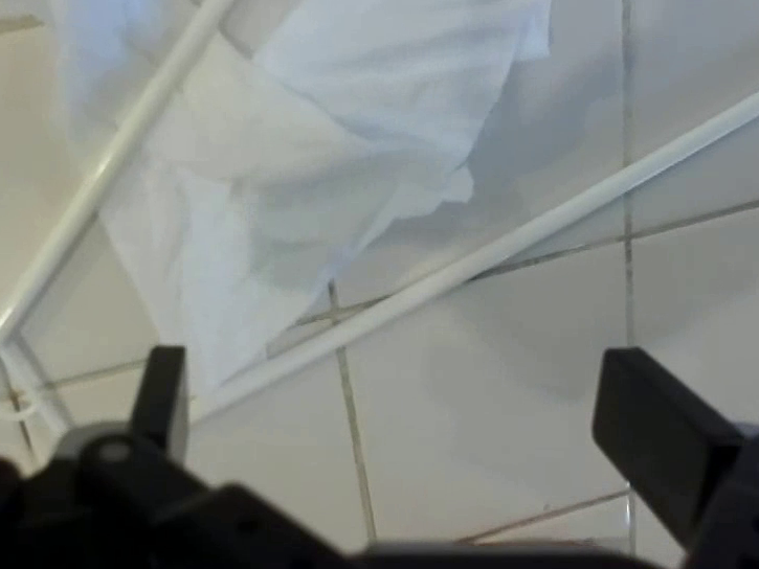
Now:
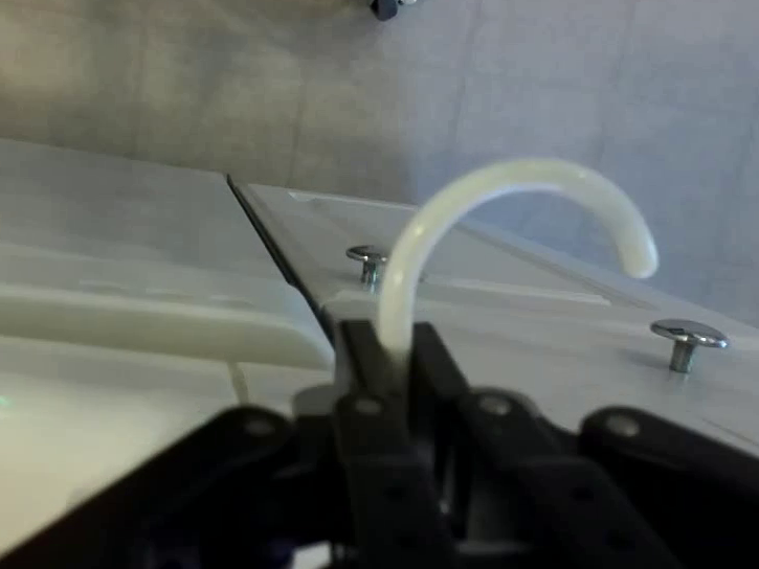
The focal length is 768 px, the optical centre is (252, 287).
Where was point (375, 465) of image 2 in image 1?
on the gripper
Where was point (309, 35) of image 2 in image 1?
out of view
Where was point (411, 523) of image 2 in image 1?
on the gripper
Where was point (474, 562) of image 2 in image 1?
on the gripper
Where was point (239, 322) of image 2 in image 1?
out of view
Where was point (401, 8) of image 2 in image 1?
out of view
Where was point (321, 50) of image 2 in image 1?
out of view
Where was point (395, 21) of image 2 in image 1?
out of view
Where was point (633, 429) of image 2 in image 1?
on the gripper
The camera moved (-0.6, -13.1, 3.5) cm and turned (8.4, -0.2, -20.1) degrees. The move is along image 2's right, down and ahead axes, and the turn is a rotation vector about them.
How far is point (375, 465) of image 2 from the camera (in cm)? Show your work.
Match in image 1: it moves with the camera, so can't triangulate
Depth ≈ 10.4 cm
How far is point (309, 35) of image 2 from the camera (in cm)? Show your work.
Match in image 1: out of view, so can't triangulate
Depth ≈ 109.4 cm
